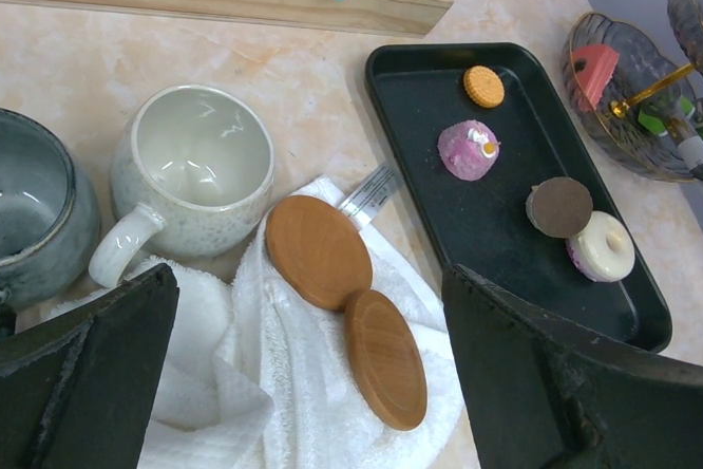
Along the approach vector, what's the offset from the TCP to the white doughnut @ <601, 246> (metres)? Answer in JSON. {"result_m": 0.171}
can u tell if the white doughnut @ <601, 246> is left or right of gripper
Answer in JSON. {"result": "right"}
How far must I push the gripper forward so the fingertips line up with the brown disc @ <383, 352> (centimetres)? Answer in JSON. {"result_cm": 3.8}
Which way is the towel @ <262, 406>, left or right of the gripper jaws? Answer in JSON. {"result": "left"}
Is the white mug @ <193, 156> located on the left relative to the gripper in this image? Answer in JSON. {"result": true}
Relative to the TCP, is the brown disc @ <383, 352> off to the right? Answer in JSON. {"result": true}
